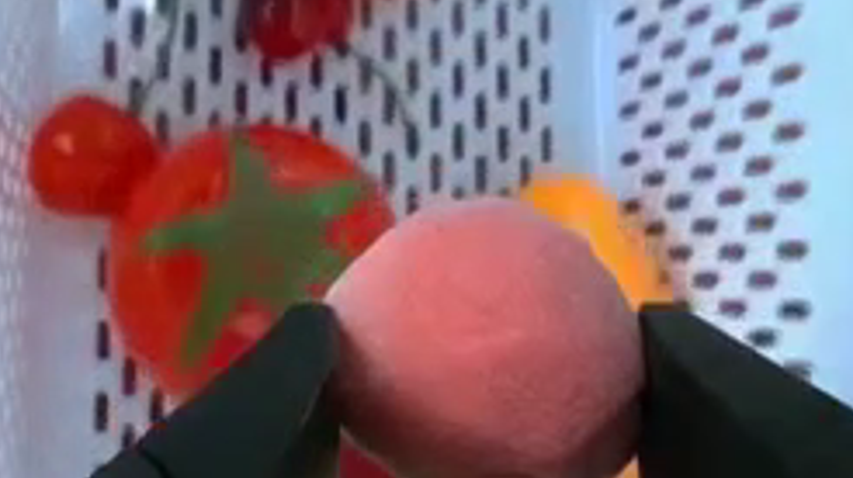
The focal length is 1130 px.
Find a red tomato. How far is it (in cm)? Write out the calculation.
Location: (251, 216)
Endpoints: (117, 324), (336, 149)
Size in pixels = sqrt((336 - 117)^2 + (324 - 149)^2) = 280 px
True size ≈ 5.0 cm
Depth = focal length * true size / size in pixels = 1130 * 5.0 / 280 = 20.2 cm
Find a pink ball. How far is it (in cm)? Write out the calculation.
Location: (490, 368)
Endpoints: (389, 462), (595, 256)
Size in pixels = sqrt((595 - 389)^2 + (462 - 256)^2) = 291 px
True size ≈ 2.7 cm
Depth = focal length * true size / size in pixels = 1130 * 2.7 / 291 = 10.5 cm
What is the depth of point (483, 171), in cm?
26.2
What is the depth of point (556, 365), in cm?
9.7
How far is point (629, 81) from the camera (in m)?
0.26
